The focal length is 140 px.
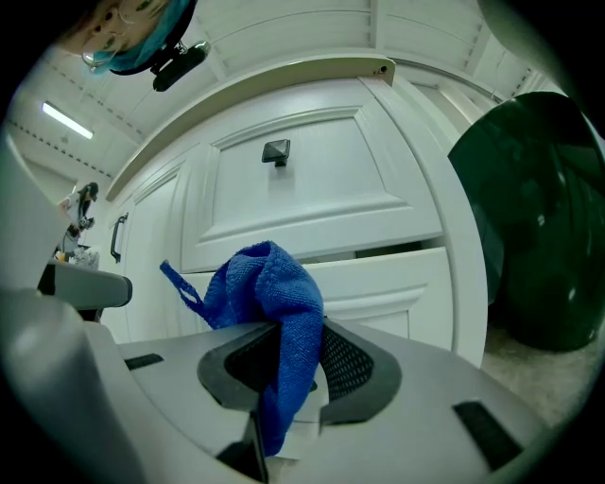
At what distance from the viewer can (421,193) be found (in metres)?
0.108

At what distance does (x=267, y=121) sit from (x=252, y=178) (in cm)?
9.6

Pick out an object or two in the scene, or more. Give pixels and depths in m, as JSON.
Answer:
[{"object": "low panel", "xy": [397, 285], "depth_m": 0.097}]

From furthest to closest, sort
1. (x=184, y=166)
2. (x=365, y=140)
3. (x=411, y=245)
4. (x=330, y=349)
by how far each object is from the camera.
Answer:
(x=184, y=166) → (x=365, y=140) → (x=411, y=245) → (x=330, y=349)

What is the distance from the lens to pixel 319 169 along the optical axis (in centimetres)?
13.7

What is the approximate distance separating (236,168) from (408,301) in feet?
0.746

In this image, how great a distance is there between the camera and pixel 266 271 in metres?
0.084

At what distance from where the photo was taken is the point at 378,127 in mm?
130

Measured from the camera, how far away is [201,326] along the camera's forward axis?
0.395 feet

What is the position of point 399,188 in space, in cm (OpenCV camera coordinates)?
(9.1, -5.4, 11.4)

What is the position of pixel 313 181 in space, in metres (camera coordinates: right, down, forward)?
(0.010, -0.066, 0.136)

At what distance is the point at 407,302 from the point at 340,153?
6.16 inches

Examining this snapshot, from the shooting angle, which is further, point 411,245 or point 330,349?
point 411,245

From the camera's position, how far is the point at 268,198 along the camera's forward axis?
0.465 feet

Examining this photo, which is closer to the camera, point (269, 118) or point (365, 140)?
point (365, 140)

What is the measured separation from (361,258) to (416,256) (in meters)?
0.047

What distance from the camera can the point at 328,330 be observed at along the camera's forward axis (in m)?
0.083

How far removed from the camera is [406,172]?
0.114 meters
